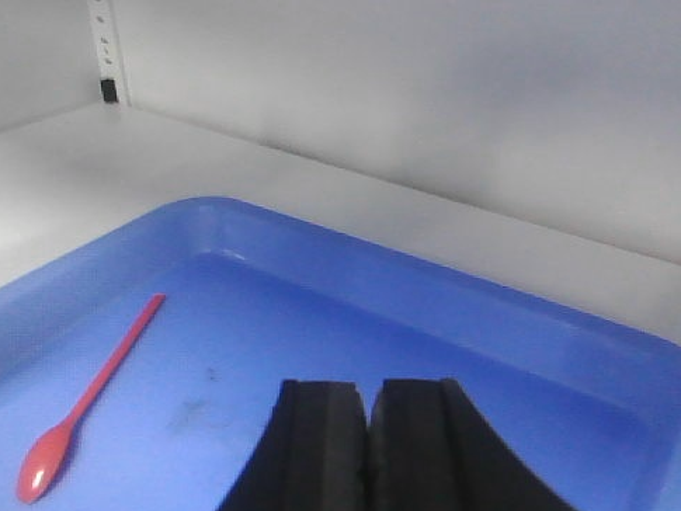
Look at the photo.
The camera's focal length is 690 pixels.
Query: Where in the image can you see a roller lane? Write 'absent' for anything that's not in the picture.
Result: absent
Query: At which pixel can you see the red spoon, and how far away, in metres? Write 'absent' for anything that's not in the picture.
Result: (87, 403), 0.323 m
